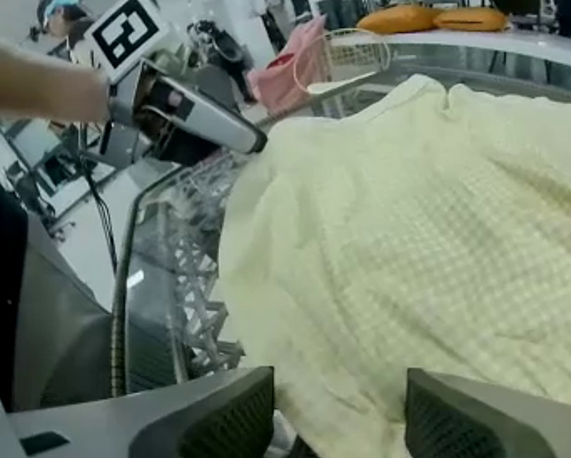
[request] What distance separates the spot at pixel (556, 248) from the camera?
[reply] Approximately 3.5 inches.
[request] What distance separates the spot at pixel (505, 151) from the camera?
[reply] Approximately 6.2 inches.
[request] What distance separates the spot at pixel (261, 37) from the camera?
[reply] Approximately 182.1 inches.
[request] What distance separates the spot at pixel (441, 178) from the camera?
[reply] Approximately 6.6 inches.
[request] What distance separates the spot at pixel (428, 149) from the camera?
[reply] Approximately 7.8 inches.
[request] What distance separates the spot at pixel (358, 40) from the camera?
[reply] Approximately 61.5 inches.
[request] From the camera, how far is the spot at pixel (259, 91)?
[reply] Approximately 82.7 inches.
